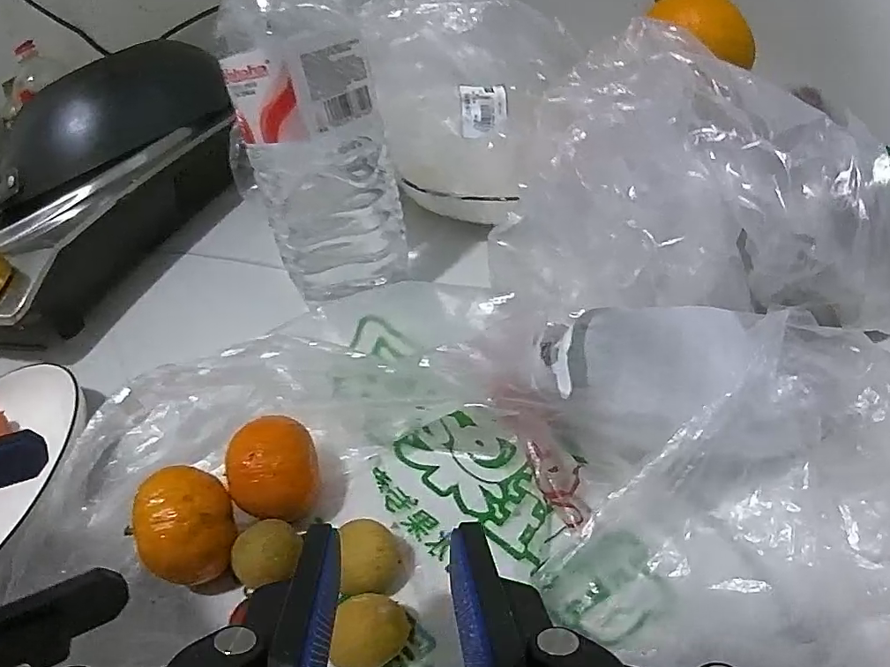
(1) After spinning the image a full circle, would the smaller orange seen at (x=271, y=457) lie left or right of centre?
(A) right
(B) left
Solution: (B)
(2) A curtain is lowered over the photo from its top edge. Which of the small yellow-green fruit seen at (x=369, y=628) or the smaller orange seen at (x=271, y=457) gets covered first?
(A) the small yellow-green fruit
(B) the smaller orange
Solution: (B)
(3) With x growing to the right, is centre_x minus the smaller orange seen at (x=271, y=457)'s x less than zero?
(A) yes
(B) no
Solution: (B)
